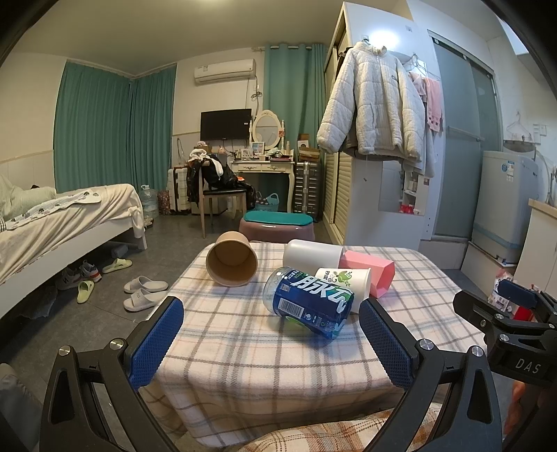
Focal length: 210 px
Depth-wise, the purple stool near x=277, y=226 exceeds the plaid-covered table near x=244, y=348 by 631 millimeters.
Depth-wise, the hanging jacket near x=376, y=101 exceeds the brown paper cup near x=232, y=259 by 480 millimeters.
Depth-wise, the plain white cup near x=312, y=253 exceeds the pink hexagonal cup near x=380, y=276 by 56 millimeters.
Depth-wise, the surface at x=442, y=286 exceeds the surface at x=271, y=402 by 149 millimeters.
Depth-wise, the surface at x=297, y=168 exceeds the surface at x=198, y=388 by 2168 millimeters.
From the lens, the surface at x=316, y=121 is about 2490 millimeters away.
